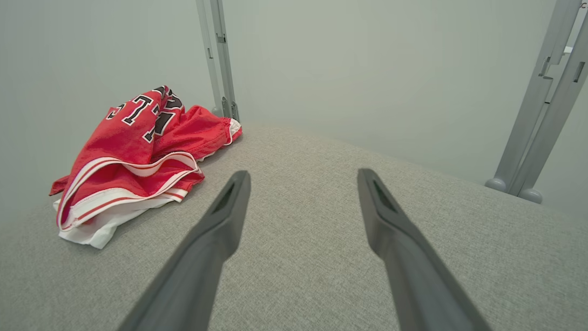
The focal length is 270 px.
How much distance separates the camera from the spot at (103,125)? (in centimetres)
33.4cm or so.
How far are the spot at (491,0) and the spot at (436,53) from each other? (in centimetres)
They're about 13.0cm apart.
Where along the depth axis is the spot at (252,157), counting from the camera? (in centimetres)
It's 42.5cm away.
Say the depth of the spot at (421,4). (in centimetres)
I'd estimate 55.3cm.
